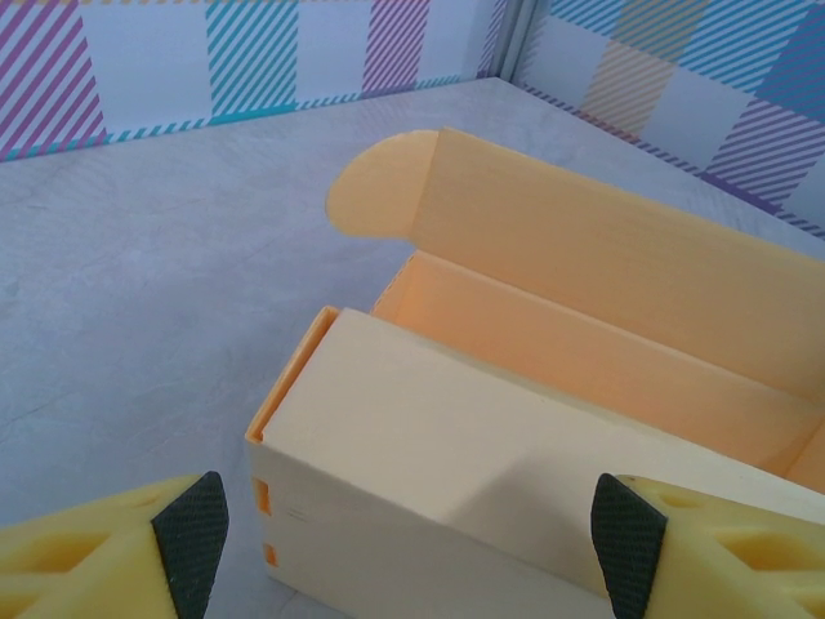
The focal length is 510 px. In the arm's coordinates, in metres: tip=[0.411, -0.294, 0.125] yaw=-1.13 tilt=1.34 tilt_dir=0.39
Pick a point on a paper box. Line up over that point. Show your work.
Paper box: at (516, 439)
Going straight down, the gripper lands at: (404, 515)
Offset right in the picture ≈ 0.022 m
Offset up in the picture ≈ 0.015 m
Picture right, in the arm's axes = (cos(yaw), sin(yaw)) = (cos(-1.13), sin(-1.13)) = (0.427, -0.904)
Picture up, in the arm's axes = (-sin(yaw), cos(yaw)) = (0.904, 0.427)
Move = offset right · picture right + offset up · picture up = 0.022 · (0.427, -0.904) + 0.015 · (0.904, 0.427) = (0.023, -0.013) m
New position = tip + move = (0.411, -0.294) + (0.023, -0.013) = (0.434, -0.307) m
Distance to move = √(0.023² + (-0.013)²) = 0.026 m
Lined up already (within 0.02 m)? 0.026 ≥ 0.02, so no
